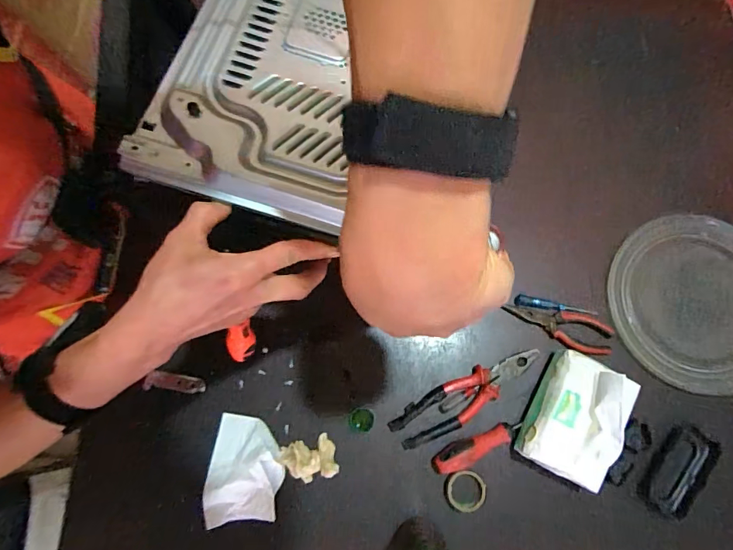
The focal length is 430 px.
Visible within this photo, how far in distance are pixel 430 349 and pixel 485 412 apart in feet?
0.356

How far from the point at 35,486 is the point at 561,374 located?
4.070 ft

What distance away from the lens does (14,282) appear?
416 mm

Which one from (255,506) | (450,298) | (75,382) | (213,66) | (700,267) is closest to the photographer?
(450,298)

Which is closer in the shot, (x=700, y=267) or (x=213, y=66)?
(x=213, y=66)

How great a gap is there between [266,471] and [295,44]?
47.8 centimetres

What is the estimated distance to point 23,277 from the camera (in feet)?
1.365

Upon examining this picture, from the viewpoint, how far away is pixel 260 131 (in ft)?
1.234

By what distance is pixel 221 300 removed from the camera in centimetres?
34.5

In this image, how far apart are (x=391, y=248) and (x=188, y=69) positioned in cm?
32.3

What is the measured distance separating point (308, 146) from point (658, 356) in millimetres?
534

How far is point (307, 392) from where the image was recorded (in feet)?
1.885

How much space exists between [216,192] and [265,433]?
1.088 feet

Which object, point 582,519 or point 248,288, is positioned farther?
point 582,519

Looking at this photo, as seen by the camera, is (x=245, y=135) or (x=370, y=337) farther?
(x=370, y=337)

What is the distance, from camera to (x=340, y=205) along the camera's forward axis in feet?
1.207

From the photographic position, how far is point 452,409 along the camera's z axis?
56.1 centimetres

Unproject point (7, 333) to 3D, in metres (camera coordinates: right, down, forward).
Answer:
(-0.382, 0.063, 0.467)

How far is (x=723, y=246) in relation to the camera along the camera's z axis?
2.007 feet

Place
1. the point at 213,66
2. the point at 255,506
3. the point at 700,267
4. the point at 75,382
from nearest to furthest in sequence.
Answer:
the point at 75,382, the point at 213,66, the point at 255,506, the point at 700,267

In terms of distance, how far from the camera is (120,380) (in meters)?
0.346

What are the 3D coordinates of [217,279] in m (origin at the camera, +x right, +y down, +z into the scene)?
(-0.117, 0.004, 0.342)

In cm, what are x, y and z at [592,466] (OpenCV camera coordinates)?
(25.7, 21.9, 48.5)
